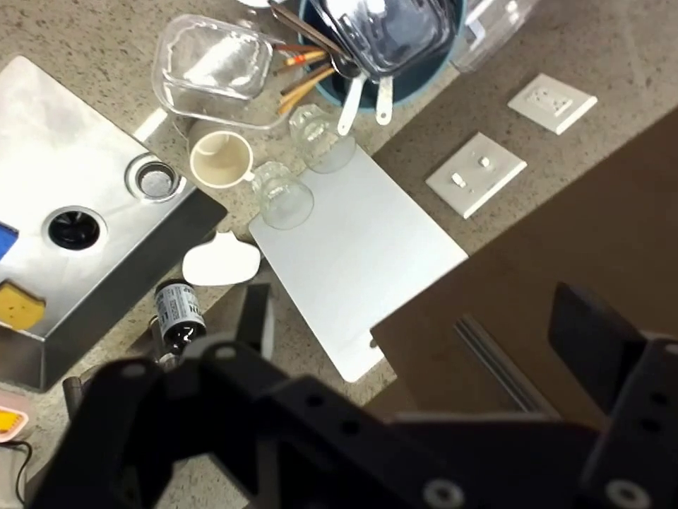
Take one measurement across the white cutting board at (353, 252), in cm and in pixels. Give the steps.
Physical size ≈ 24.1 cm
Endpoints: (298, 308), (409, 197)
Size in pixels = √((409 - 298)² + (308 - 197)²) = 157 px
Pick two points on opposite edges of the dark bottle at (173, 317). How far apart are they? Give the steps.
Physical size ≈ 7.2 cm
Endpoints: (158, 320), (200, 313)
Size in pixels = √((200 - 158)² + (320 - 313)²) = 43 px
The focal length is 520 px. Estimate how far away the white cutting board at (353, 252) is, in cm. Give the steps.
Depth = focal length × physical size / size in pixels = 520 × 24.1 / 157 = 79.8 cm
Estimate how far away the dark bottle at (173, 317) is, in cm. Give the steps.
Depth = focal length × physical size / size in pixels = 520 × 7.2 / 43 = 87.1 cm
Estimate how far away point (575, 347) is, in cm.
14.8
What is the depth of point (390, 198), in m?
0.797
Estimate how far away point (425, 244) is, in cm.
73.8
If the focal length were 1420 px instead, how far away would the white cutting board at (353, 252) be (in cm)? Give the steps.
Depth = focal length × physical size / size in pixels = 1420 × 24.1 / 157 = 218.0 cm
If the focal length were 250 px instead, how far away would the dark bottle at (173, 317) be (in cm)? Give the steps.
Depth = focal length × physical size / size in pixels = 250 × 7.2 / 43 = 41.9 cm
